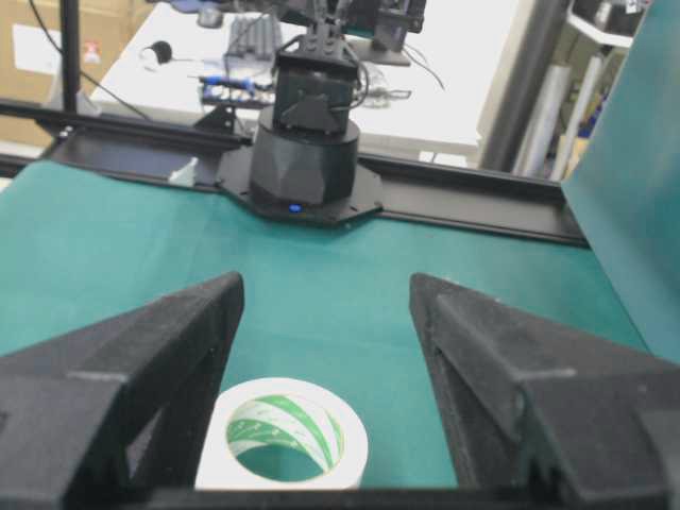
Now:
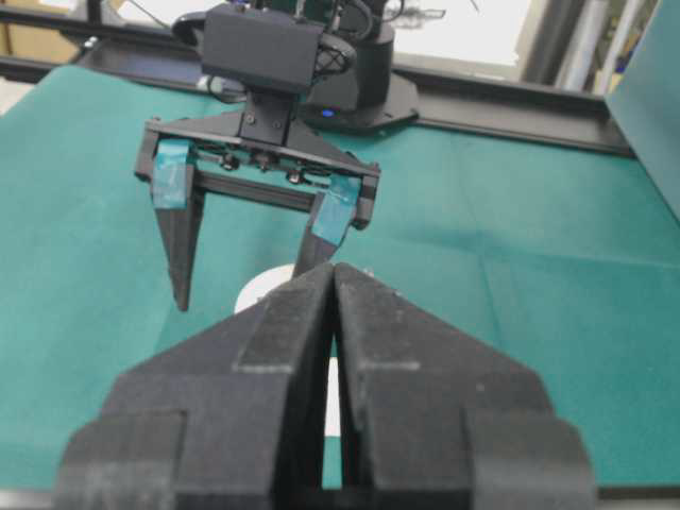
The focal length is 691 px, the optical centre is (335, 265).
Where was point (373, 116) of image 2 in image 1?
[339, 210]
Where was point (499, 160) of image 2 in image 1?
[460, 253]
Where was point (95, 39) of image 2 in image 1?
[70, 129]
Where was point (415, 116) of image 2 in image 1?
[380, 208]
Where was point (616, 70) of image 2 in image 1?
[580, 135]
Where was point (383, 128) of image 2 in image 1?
[348, 221]
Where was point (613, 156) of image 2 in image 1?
[568, 247]
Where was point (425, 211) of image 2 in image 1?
[387, 310]
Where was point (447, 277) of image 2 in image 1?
[408, 380]
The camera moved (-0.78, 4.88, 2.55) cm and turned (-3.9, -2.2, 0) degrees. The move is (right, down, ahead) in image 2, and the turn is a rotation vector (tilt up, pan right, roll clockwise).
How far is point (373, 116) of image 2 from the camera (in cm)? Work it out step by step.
Match in image 1: (339, 210)
Lens distortion: small
Without the rotation = (339, 210) rotated by (3.9, 2.2, 0) degrees = (366, 162)
Disparity in y = 162 - 116 = 46 px
Pixels from centre = 162 - 265 = -103 px
Depth = (focal length * move down - pixels from centre * move ahead) / disparity = (691 * 4.88 - (-103) * 2.55) / 46 = (3372.08 - (-262.65)) / 46 = 3634.73 / 46 = 79.0 cm
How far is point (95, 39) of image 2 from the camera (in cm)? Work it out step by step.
Match in image 1: (70, 129)
Lens distortion: small
Without the rotation = (70, 129) rotated by (3.9, 2.2, 0) degrees = (96, 82)
Disparity in y = 82 - 39 = 43 px
Pixels from centre = 82 - 265 = -183 px
Depth = (focal length * move down - pixels from centre * move ahead) / disparity = (691 * 4.88 - (-183) * 2.55) / 43 = (3372.08 - (-466.65)) / 43 = 3838.73 / 43 = 89.3 cm
